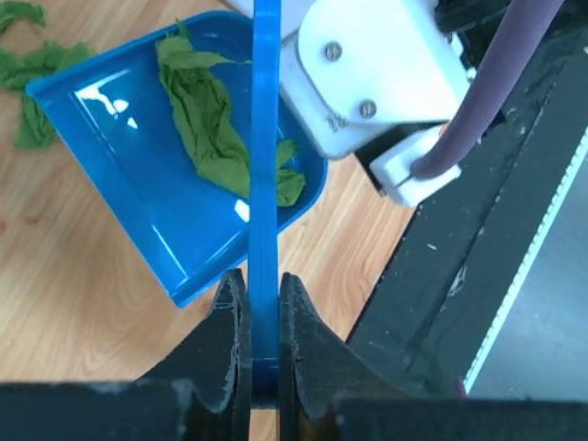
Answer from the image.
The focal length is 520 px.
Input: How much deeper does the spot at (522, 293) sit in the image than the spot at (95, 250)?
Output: 0.119 m
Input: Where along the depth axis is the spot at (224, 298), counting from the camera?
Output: 0.121 m
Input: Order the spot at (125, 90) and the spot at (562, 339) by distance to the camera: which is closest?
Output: the spot at (125, 90)
